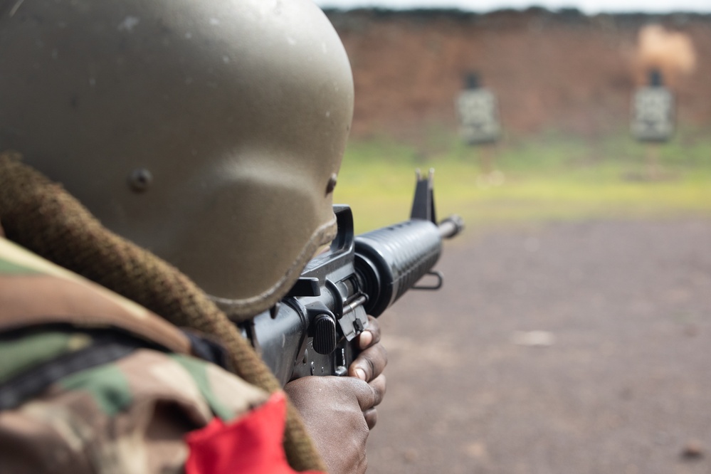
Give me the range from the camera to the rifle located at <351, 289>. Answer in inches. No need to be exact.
45
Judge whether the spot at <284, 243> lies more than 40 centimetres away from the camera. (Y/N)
Y
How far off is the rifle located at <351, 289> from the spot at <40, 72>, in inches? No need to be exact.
17
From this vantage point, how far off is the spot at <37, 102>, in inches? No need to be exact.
32
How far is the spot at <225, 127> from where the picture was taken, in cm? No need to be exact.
84
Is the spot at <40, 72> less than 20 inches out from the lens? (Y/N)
N
